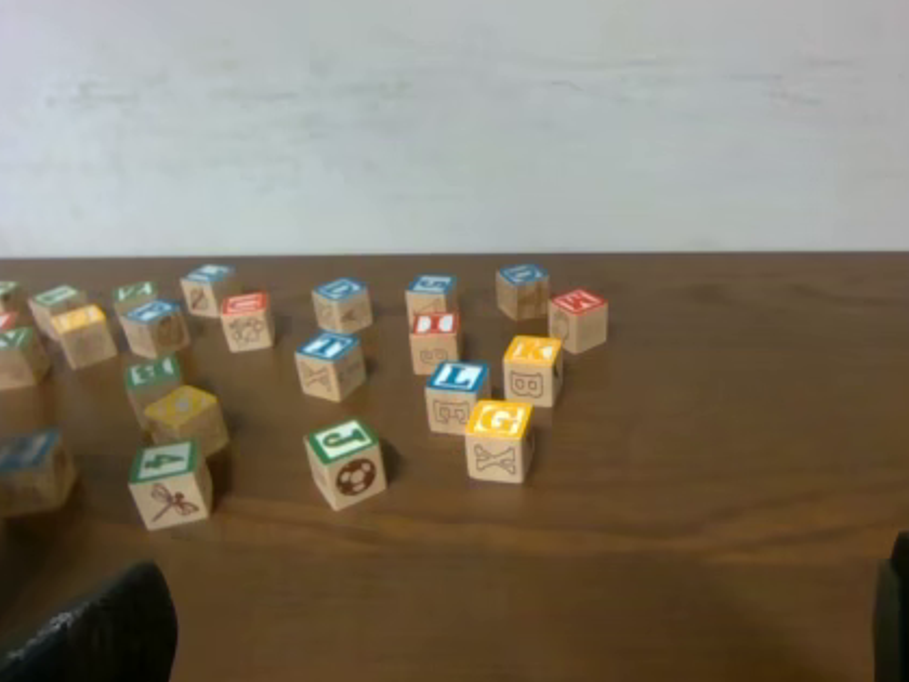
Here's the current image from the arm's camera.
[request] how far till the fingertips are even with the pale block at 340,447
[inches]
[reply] ~8.8 in.
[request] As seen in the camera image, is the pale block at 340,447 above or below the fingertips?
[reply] Above.
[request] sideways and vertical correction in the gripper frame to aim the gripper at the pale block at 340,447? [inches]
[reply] 3.3 in to the left and 4.4 in down.
